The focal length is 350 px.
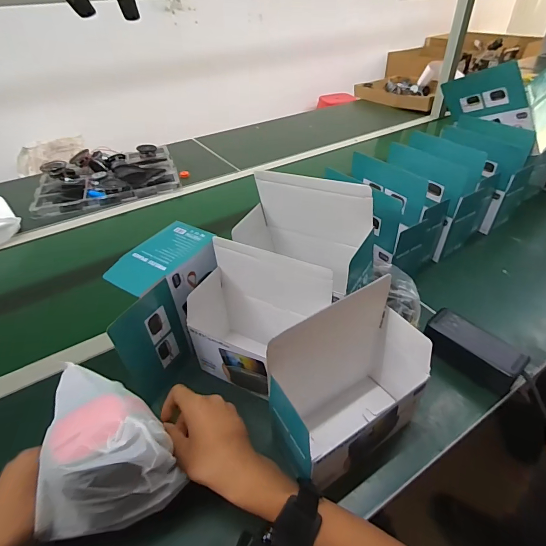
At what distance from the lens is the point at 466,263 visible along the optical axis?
0.704m

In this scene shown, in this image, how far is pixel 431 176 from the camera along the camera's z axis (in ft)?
2.163

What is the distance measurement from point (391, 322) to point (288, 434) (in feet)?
0.587

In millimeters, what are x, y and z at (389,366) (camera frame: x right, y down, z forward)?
(154, 124, 459)

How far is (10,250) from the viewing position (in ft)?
2.948

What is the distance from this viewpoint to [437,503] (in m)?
1.065

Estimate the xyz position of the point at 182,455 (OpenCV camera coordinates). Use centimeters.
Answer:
(-9.5, 19.3, 36.6)

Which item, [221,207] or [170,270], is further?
[221,207]

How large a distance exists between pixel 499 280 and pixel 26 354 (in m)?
1.198

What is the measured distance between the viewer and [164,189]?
3.373 ft

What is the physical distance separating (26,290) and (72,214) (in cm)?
24.4

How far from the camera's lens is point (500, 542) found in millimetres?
923

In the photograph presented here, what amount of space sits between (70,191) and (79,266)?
0.220m

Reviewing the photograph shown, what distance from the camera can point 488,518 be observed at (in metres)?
0.950

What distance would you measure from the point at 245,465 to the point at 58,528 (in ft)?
0.609

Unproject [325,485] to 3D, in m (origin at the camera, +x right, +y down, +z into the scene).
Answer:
(0.059, 0.237, 0.387)

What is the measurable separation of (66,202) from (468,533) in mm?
1472

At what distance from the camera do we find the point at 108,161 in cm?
112.1

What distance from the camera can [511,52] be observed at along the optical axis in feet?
6.491

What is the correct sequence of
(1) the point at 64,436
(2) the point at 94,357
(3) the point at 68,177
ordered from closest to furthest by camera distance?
(1) the point at 64,436 < (2) the point at 94,357 < (3) the point at 68,177

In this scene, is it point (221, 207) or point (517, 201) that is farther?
point (221, 207)

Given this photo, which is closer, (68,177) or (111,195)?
(111,195)

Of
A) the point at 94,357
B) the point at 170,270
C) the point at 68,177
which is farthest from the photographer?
the point at 68,177
